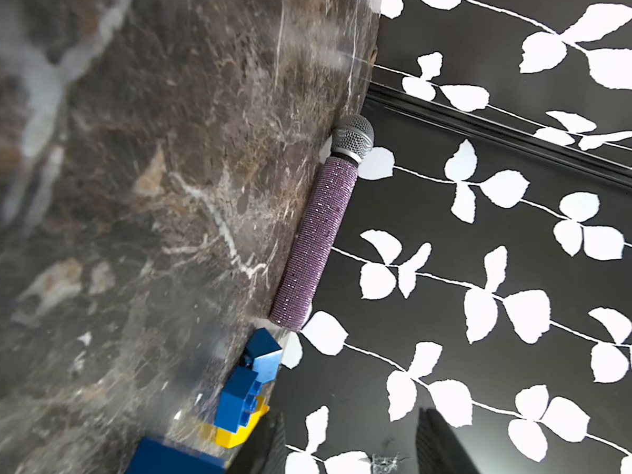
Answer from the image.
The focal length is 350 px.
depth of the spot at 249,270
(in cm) Its depth is about 24.9 centimeters.
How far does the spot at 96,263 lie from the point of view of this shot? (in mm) Somewhere near 97 millimeters.
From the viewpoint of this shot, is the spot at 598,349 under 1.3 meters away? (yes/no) Yes
